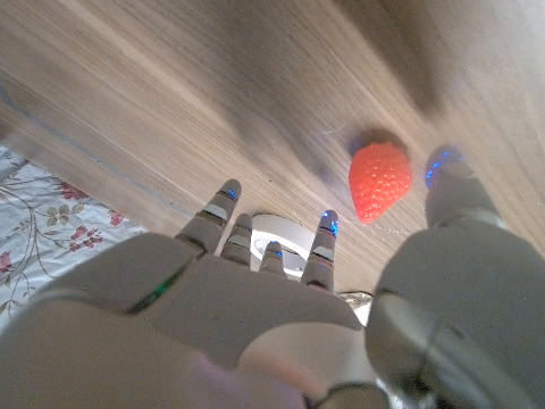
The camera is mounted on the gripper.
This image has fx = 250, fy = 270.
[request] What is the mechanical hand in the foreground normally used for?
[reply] It is normally used for grasping and handling objects.
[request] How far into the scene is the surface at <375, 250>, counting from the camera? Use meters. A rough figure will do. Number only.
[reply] 0.27
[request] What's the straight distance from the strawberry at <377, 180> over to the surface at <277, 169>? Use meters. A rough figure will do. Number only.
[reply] 0.11
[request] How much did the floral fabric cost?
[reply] Can't tell from the photo
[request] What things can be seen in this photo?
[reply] Robot hand, red strawberry, white round object, wooden surface, floral fabric
